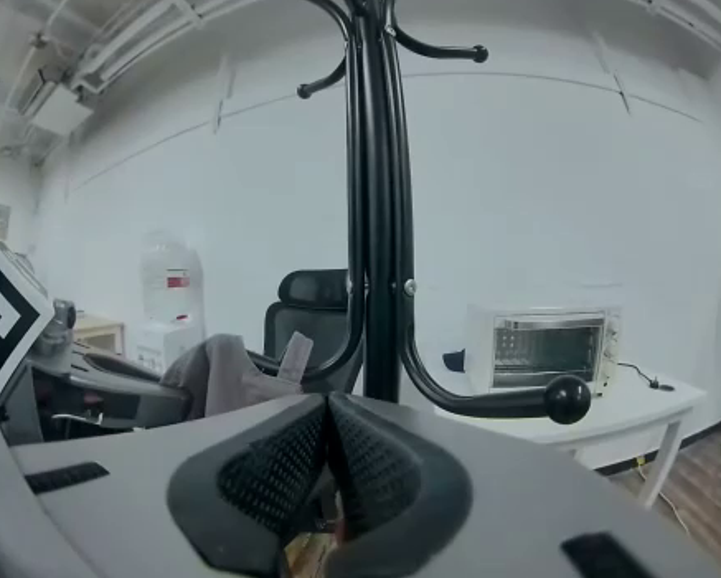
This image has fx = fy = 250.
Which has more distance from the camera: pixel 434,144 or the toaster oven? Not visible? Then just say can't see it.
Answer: pixel 434,144
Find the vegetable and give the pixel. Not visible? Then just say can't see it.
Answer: can't see it
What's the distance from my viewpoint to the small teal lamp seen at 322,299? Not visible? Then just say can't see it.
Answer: can't see it
